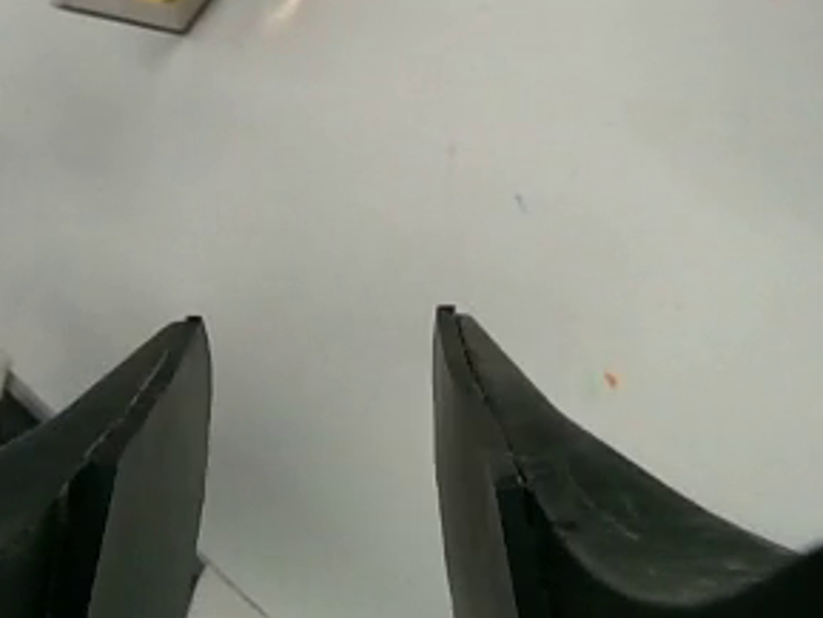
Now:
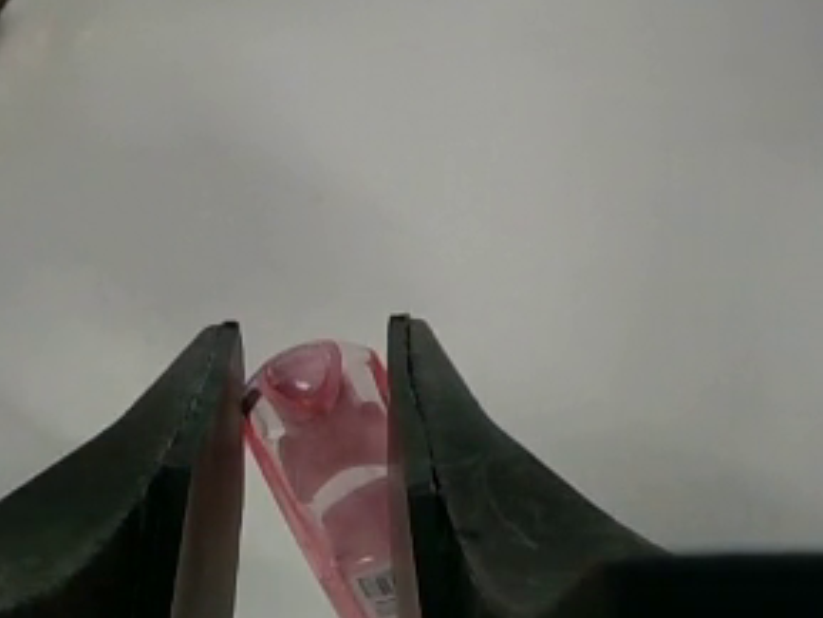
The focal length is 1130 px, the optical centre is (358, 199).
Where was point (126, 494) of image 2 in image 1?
on the gripper
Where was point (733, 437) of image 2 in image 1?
out of view
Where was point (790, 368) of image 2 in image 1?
out of view
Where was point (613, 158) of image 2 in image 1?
out of view
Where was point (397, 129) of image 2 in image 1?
out of view
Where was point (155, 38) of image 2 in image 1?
out of view
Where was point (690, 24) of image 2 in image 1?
out of view
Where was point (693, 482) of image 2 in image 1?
out of view
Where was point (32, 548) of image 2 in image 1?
on the gripper
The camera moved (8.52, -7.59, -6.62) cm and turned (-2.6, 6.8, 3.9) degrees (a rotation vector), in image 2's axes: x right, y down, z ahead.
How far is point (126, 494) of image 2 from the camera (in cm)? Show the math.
In image 1: it moves with the camera, so can't triangulate
Estimated depth ≈ 8.8 cm
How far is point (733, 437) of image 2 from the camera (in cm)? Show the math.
In image 1: out of view, so can't triangulate
Estimated depth ≈ 28.0 cm
